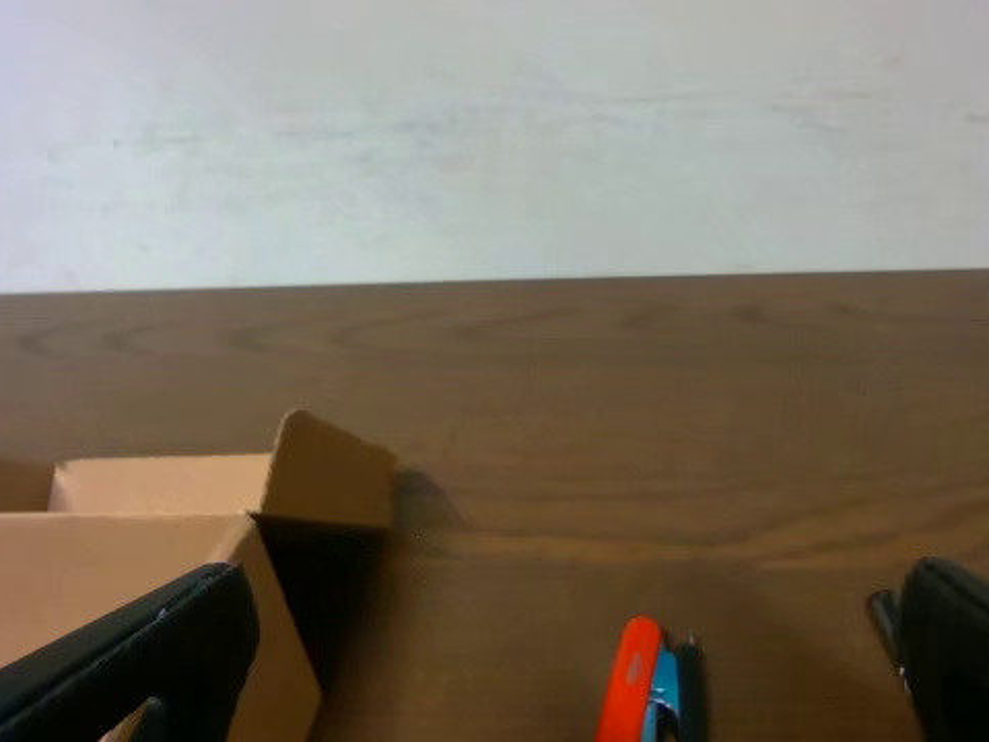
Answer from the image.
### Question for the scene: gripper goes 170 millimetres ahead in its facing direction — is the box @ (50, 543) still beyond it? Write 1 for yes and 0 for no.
0

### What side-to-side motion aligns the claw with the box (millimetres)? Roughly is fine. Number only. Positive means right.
-174

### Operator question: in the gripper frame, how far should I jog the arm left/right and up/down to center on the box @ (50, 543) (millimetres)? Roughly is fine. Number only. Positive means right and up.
[-174, -74]

